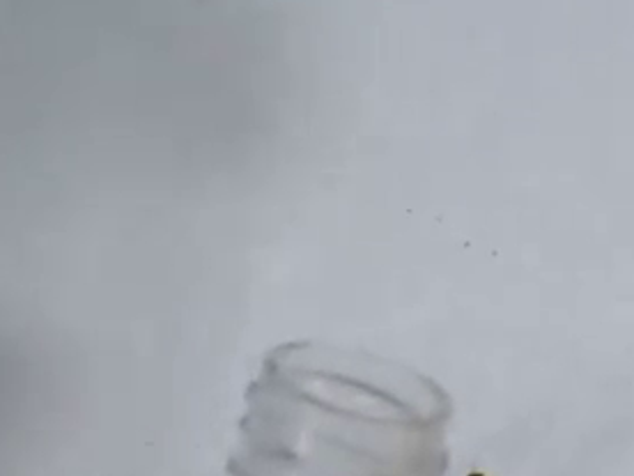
Query: the depth at point (598, 44)?
Result: About 19.0 cm
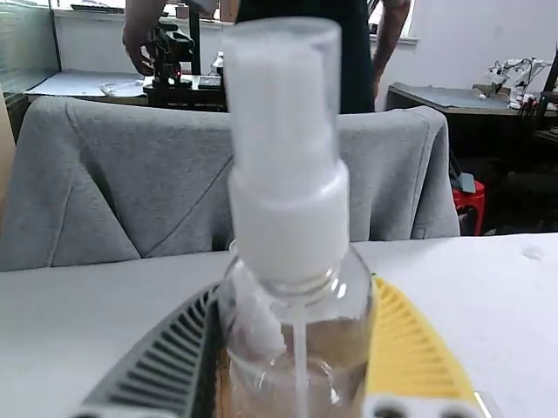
Query: the depth at the desk at (436, 95)?
Result: About 200.5 cm
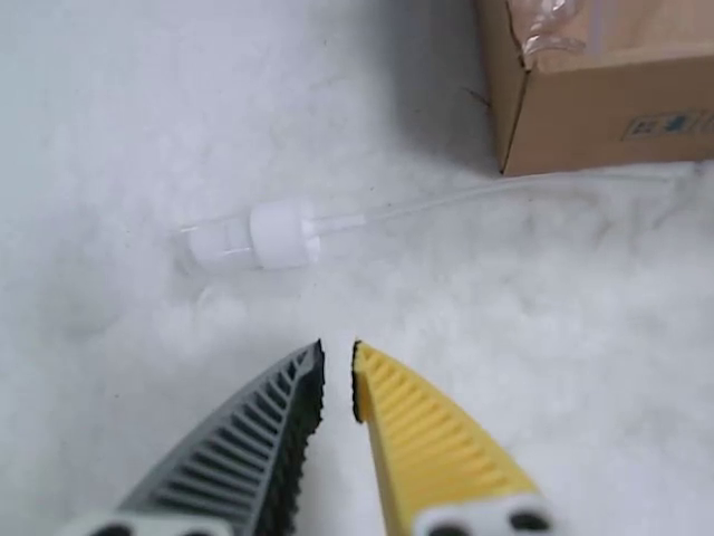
Query: the depth at point (78, 141)?
Result: About 20.0 cm
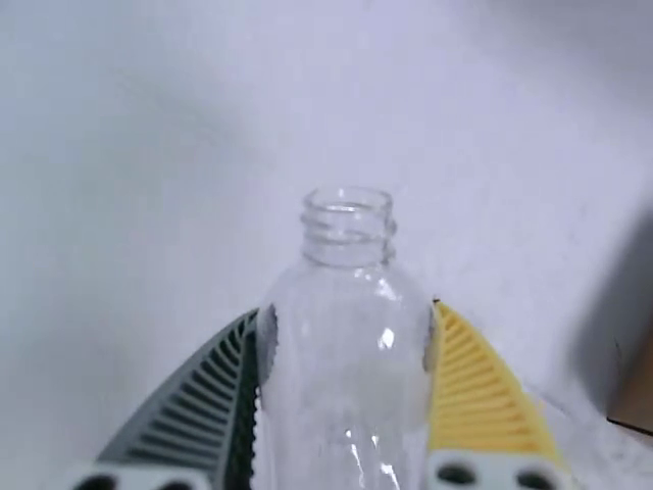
Query: the depth at point (49, 434)?
Result: About 27.2 cm
